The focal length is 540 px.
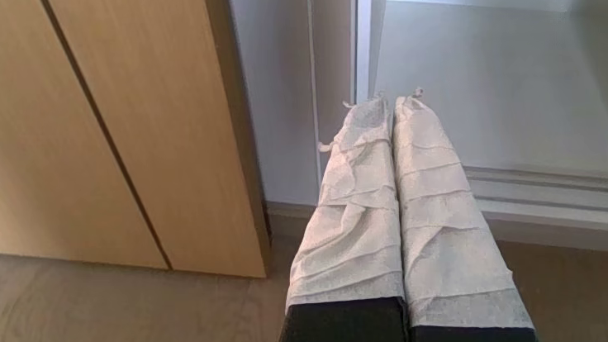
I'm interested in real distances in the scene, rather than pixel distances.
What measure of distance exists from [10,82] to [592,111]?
0.94 m

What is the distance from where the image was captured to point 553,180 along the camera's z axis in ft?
2.91

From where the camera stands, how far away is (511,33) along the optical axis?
45.63 inches

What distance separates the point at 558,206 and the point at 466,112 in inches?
9.62

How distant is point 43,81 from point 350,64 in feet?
1.12

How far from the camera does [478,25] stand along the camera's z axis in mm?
1185

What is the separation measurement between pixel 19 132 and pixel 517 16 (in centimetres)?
104.2

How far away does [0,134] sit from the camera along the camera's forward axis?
2.146ft

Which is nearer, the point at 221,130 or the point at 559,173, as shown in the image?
the point at 221,130

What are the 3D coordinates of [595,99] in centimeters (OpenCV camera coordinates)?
(56.2, -13.7, 100.3)

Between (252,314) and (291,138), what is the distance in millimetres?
277

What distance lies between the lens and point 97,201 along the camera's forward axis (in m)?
0.74

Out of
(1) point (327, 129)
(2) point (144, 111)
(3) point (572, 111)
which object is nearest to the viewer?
(2) point (144, 111)

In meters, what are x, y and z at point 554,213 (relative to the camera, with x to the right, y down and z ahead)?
(0.401, 0.068, 0.844)

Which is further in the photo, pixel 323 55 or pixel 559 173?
pixel 559 173

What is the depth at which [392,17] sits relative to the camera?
122.1 centimetres

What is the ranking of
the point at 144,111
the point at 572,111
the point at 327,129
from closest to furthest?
the point at 144,111
the point at 327,129
the point at 572,111

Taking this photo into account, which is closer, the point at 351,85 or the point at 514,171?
the point at 351,85

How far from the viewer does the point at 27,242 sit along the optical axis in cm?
85.8

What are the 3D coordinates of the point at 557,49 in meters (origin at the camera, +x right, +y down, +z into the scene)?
(0.541, -0.260, 1.109)

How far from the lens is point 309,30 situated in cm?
62.1

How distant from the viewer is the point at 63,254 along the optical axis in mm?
869

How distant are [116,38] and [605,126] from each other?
0.86 metres
